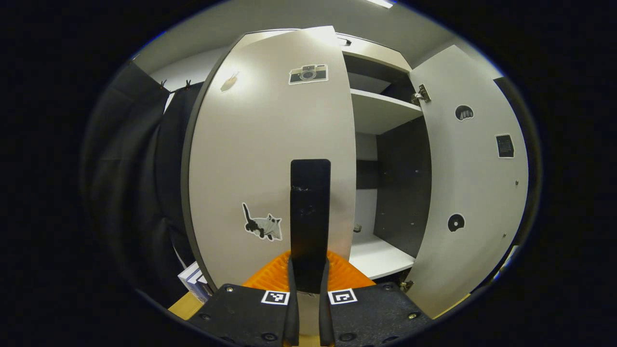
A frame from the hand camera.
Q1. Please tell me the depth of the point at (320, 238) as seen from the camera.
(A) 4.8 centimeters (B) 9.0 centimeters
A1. B

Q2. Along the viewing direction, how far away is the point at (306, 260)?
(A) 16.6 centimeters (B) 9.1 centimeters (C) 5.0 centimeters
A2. B

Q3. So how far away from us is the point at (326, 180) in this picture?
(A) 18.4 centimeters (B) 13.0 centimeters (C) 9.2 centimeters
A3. C

